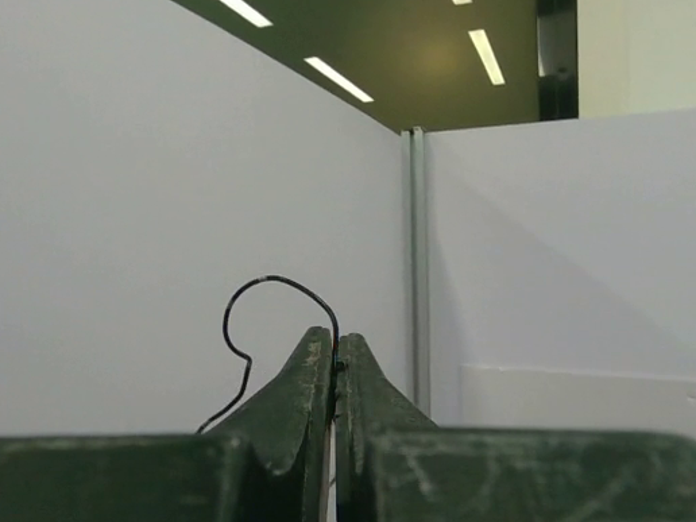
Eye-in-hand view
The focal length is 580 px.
Question: What's the range from the camera to the spot at column 517, row 351 (millimetres)? Roughly is fine. Digits only.
Answer: 823

Question: So which is further, the spot at column 421, row 347 or the spot at column 99, row 351?
Answer: spot at column 421, row 347

Question: Tell me the distance from the viewpoint to the spot at column 335, row 273. I need it in millimetres. Roughly is fine. Digits only.
Answer: 639

Question: The spot at column 654, row 61 and the spot at column 541, row 327: which of them is farther from the lens?
Answer: spot at column 654, row 61

Question: At what distance from the camera does the spot at column 641, row 308 appear (millimetres)? Roughly is fine. Digits only.
Answer: 764

Question: What is the direct line distance between the spot at column 421, row 347 and the spot at column 517, row 351 (millimetres)? Roughly is fine. Digits only.
Answer: 136

Question: How far apart, point to point, are the spot at column 654, row 61 and the spot at column 641, row 308 (millimetres)? Roughly is fine. Digits only.
Answer: 437

Question: how far between the spot at column 541, row 327 and the spot at column 335, row 273
I need it in millimetres. Roughly is fine. Digits only.
Answer: 340

